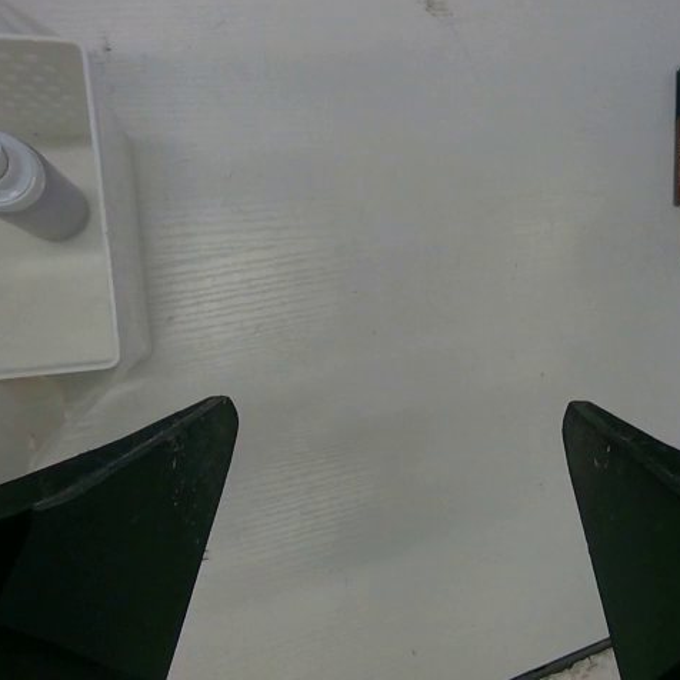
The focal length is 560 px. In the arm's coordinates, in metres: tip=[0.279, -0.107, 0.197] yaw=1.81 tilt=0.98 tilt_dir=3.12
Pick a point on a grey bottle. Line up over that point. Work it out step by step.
Grey bottle: at (19, 187)
Spot straight below the gripper: (298, 388)
Offset right in the image ≈ -0.114 m
Offset up in the image ≈ 0.076 m
Image right, in the arm's axes = (cos(yaw), sin(yaw)) = (cos(1.81), sin(1.81)) = (-0.237, 0.972)
Image up, in the arm's axes = (-sin(yaw), cos(yaw)) = (-0.972, -0.237)
Move = offset right × image right + offset up × image up = -0.114 × (-0.237, 0.972) + 0.076 × (-0.972, -0.237) = (-0.047, -0.129) m
New position = tip + move = (0.279, -0.107) + (-0.047, -0.129) = (0.232, -0.236) m
Distance to move = √((-0.047)² + (-0.129)²) = 0.137 m
Lined up already (within 0.02 m)? 0.137 ≥ 0.02, so no
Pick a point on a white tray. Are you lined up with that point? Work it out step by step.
White tray: at (40, 339)
Spot straight below the gripper: (298, 388)
Offset right in the image ≈ -0.127 m
Offset up in the image ≈ 0.026 m
Image right, in the arm's axes = (cos(yaw), sin(yaw)) = (cos(1.81), sin(1.81)) = (-0.237, 0.972)
Image up, in the arm's axes = (-sin(yaw), cos(yaw)) = (-0.972, -0.237)
Move = offset right × image right + offset up × image up = -0.127 × (-0.237, 0.972) + 0.026 × (-0.972, -0.237) = (0.005, -0.130) m
New position = tip + move = (0.279, -0.107) + (0.005, -0.130) = (0.284, -0.237) m
Distance to move = √(0.005² + (-0.130)²) = 0.130 m
Lined up (within 0.02 m)? 0.130 ≥ 0.02, so no
